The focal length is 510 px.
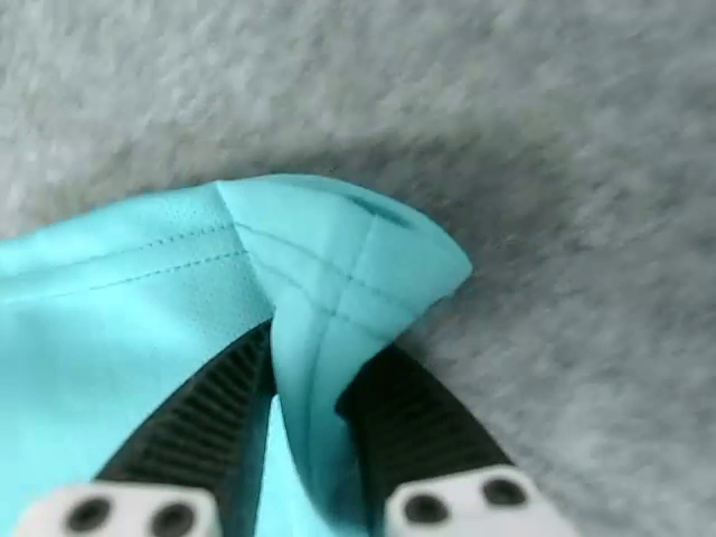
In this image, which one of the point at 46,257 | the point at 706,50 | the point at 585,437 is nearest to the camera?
the point at 706,50

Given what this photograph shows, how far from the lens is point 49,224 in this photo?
0.521 ft

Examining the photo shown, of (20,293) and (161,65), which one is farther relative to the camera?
(20,293)

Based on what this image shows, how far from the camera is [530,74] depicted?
10.5 centimetres

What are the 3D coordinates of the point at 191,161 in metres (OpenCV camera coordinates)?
(-0.043, -0.027, 0.137)

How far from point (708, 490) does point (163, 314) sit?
0.140m

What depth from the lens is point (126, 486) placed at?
3.06 inches

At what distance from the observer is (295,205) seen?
120 millimetres

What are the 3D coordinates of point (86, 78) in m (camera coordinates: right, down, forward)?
(-0.074, -0.052, 0.143)

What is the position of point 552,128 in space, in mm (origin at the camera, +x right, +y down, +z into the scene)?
(42, -28, 106)

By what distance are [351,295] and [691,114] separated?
7.7 cm

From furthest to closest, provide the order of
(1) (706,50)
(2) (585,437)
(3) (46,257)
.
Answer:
(3) (46,257), (2) (585,437), (1) (706,50)

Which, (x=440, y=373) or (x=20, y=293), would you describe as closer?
(x=440, y=373)

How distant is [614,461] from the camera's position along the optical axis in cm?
11.7

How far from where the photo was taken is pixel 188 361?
14.4cm

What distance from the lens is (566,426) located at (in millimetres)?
119

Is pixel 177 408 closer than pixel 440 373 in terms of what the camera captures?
Yes

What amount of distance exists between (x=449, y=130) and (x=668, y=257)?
5.2 centimetres

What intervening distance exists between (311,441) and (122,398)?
71 millimetres

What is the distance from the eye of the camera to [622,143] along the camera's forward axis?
10.2cm

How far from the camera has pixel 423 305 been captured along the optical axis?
0.117 metres

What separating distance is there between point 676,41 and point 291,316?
0.095 metres

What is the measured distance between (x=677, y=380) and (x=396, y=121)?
8.3 cm
